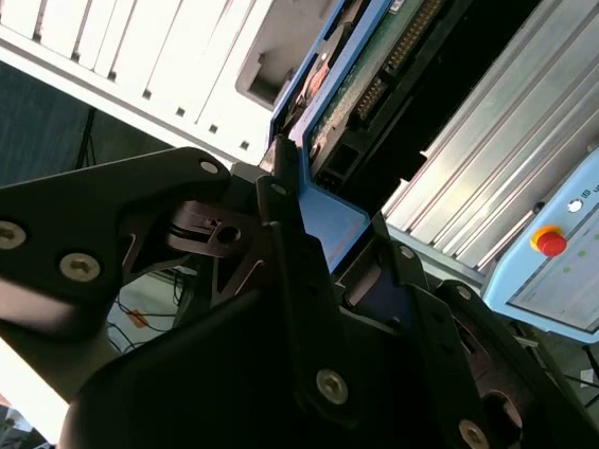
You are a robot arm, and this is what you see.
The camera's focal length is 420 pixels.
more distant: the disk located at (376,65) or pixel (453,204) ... pixel (453,204)
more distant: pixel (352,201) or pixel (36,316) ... pixel (352,201)
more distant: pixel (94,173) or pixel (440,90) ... pixel (440,90)
